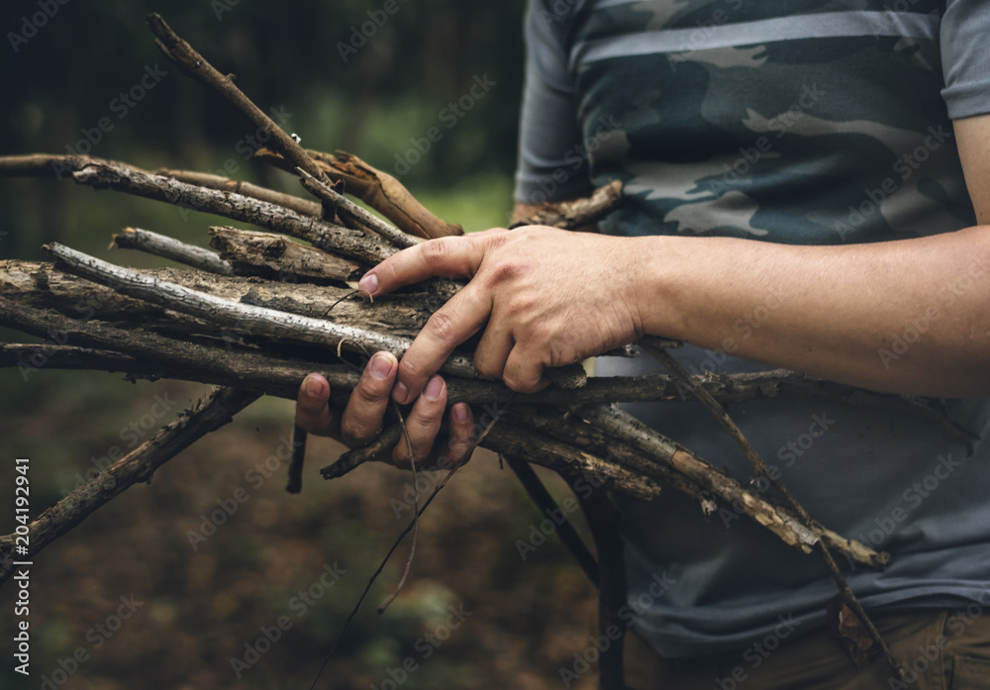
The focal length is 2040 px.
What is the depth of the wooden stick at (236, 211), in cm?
135.7
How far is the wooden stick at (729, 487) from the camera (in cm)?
139.5
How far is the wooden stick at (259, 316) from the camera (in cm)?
132.7
